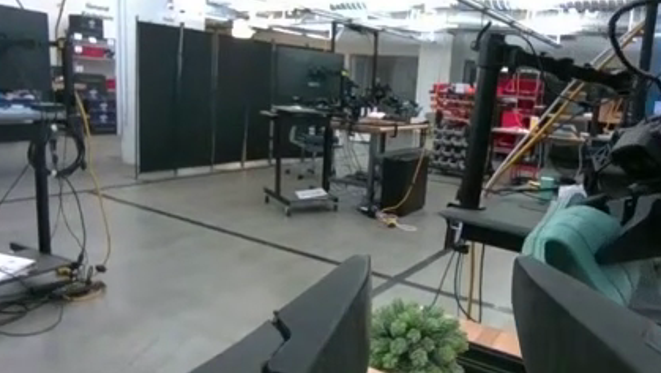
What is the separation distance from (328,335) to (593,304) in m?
0.04

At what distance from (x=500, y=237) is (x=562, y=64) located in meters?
0.41

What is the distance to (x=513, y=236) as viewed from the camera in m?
0.99

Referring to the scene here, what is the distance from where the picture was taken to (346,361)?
7.7 centimetres

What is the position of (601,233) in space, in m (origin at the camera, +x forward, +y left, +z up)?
(0.432, -0.245, -0.042)

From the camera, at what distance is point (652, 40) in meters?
0.73

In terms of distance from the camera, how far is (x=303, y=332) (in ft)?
0.23

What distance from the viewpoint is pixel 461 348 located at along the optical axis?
0.62 m

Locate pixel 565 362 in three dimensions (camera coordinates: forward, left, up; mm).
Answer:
(75, -37, -28)

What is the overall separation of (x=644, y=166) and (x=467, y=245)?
0.70 m

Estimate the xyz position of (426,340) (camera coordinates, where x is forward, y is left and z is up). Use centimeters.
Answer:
(61.5, -11.9, -18.8)

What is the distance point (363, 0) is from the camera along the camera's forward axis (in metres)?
5.49

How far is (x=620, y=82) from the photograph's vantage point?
1.06 metres

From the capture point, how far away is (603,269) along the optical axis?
422mm

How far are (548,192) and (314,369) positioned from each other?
130.8 cm

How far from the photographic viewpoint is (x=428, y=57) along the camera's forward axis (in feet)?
18.07
